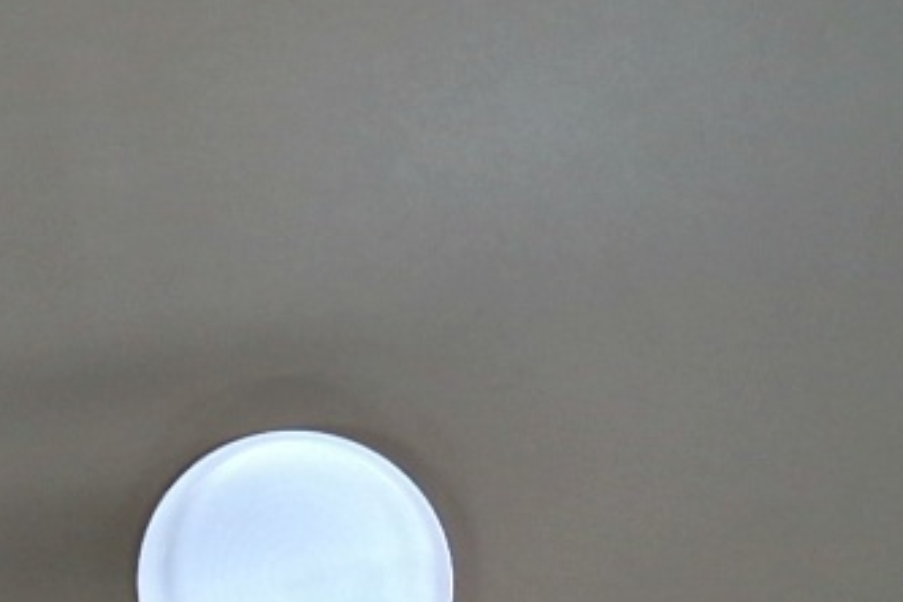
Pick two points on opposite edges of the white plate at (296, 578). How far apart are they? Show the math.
Actual size ≈ 18.7 cm
Edges: (136, 584), (454, 584)
Apparent size = 454 - 136 = 318 px
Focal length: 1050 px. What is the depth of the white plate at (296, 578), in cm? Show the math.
Depth = focal length · actual size / apparent size = 1050 · 18.7 / 318 = 61.7 cm
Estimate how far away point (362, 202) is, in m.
0.607
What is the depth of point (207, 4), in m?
0.597
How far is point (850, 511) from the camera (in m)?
0.620
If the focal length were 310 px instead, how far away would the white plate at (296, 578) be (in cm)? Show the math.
Depth = focal length · actual size / apparent size = 310 · 18.7 / 318 = 18.2 cm
